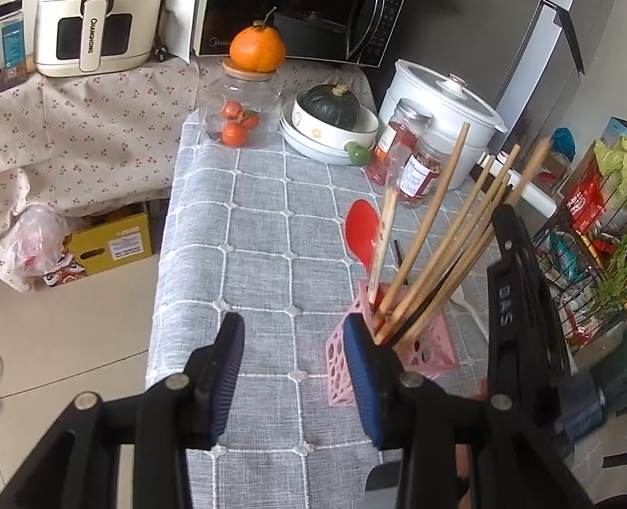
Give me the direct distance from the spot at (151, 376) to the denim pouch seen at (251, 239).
I can't find the denim pouch in this picture.
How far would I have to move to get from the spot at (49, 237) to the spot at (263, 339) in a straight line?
approx 40.4 cm
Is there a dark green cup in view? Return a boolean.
False
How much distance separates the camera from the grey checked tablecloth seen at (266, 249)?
Depth: 35.1 cm.
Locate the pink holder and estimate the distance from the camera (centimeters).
(436, 349), 23.1 cm
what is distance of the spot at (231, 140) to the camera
The camera is 44.6 cm from the spot at (231, 140).
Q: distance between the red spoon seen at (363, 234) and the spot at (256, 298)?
About 14.4 cm.
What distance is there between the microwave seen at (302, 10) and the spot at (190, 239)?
Estimated: 45.7 cm.
